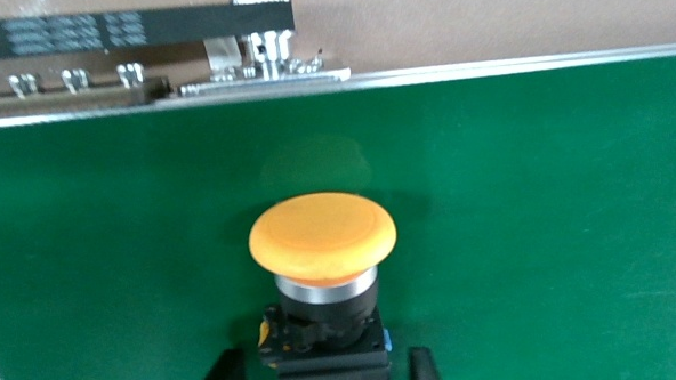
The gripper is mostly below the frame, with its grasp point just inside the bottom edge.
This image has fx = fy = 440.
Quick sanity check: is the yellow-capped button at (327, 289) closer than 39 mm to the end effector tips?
No.
